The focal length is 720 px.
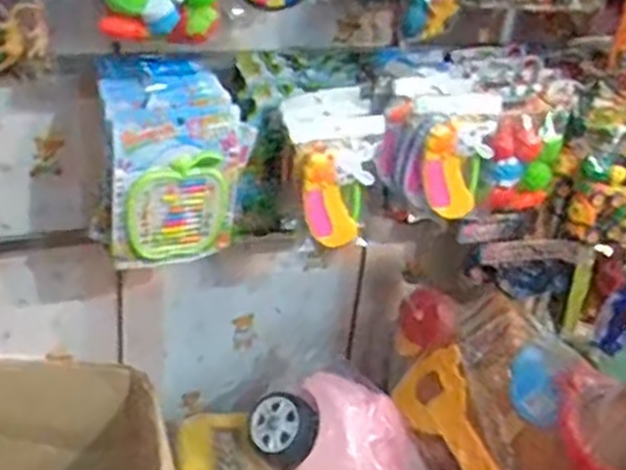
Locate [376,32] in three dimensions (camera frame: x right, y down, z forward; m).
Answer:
(0.135, -0.431, 1.514)

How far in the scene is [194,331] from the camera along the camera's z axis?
1811mm

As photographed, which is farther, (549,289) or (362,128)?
(549,289)

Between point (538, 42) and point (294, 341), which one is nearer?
point (538, 42)

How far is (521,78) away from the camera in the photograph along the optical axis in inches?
61.34

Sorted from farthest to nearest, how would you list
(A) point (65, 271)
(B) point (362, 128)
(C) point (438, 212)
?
(A) point (65, 271)
(C) point (438, 212)
(B) point (362, 128)

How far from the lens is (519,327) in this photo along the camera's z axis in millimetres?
1726

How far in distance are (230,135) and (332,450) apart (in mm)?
716

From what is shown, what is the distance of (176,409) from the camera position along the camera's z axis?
1.902 meters

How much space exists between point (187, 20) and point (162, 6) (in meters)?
0.044

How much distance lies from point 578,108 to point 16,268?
1.258 m

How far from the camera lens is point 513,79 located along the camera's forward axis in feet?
5.067

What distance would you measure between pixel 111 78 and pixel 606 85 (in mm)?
1052

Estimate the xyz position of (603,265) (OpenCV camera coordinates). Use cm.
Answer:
(68.4, 6.9, 177.4)

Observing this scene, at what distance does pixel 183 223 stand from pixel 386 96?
0.465 m

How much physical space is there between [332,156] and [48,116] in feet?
1.837

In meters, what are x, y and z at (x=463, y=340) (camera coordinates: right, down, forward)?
(0.339, 0.237, 1.688)

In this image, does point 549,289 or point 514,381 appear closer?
point 514,381

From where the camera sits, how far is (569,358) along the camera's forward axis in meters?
1.732

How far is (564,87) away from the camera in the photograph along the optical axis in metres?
1.550

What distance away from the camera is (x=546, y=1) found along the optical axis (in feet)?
4.419

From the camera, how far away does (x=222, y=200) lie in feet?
4.163

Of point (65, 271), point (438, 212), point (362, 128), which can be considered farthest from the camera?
point (65, 271)
